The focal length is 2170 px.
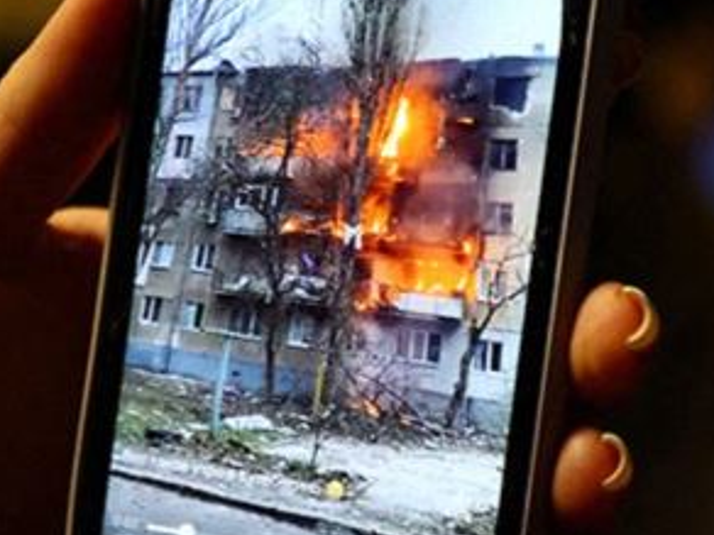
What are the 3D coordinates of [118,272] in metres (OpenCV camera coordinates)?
(-0.05, 0.00, 0.49)

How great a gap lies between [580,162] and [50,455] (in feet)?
0.51

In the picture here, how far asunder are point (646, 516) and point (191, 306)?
1.00ft

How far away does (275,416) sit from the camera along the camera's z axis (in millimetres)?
484

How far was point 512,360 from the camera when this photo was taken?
0.47 meters

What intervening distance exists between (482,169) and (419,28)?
3cm

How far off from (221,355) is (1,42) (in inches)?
14.7

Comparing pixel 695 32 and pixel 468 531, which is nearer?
pixel 468 531

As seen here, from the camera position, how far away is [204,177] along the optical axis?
485 millimetres

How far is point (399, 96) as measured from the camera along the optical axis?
472mm

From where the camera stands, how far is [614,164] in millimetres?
691

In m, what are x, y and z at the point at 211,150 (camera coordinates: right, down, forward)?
(-0.03, -0.03, 0.48)

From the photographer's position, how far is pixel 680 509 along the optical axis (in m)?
0.76

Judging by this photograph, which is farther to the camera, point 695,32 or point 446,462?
point 695,32

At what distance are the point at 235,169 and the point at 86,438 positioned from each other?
7 cm

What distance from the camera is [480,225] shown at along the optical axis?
47cm

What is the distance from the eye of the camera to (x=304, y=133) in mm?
476

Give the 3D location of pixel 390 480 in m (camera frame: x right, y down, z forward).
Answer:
(0.01, 0.05, 0.48)

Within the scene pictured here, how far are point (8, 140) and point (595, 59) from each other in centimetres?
14

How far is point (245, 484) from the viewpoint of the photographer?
1.60 feet

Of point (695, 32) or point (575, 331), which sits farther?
point (695, 32)
